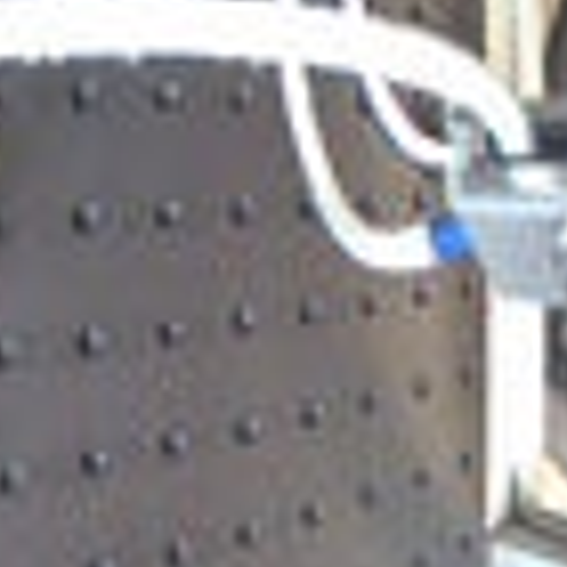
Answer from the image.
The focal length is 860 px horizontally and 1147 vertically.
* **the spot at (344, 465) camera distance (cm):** 29.9
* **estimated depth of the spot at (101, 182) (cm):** 24.2
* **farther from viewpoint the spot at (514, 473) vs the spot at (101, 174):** spot at (514, 473)
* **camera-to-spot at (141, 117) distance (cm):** 24.8
